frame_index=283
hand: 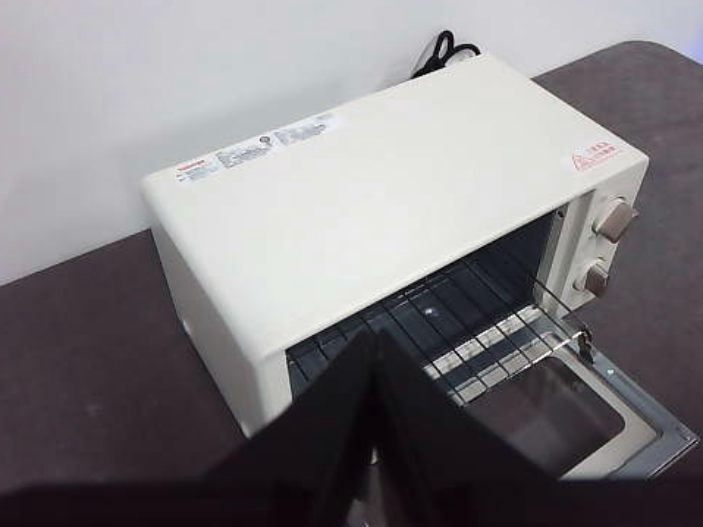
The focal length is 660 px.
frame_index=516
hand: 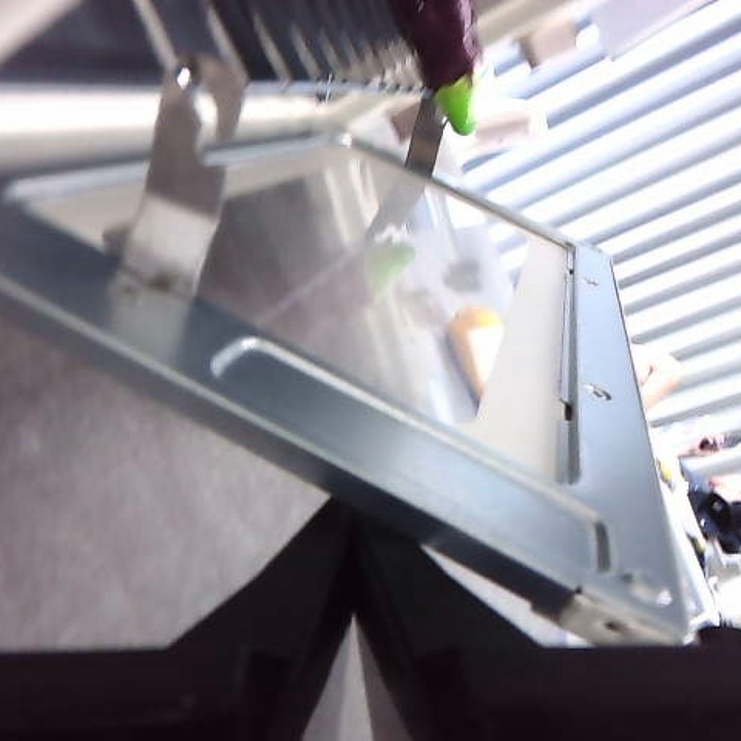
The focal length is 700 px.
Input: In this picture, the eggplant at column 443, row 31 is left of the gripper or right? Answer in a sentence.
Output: In this image, the eggplant at column 443, row 31 sits on the gripper's right.
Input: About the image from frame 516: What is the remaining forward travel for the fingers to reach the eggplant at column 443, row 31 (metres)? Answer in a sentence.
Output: Looking down the gripper's axis, the fingertips are behind the eggplant at column 443, row 31 by 0.22 m.
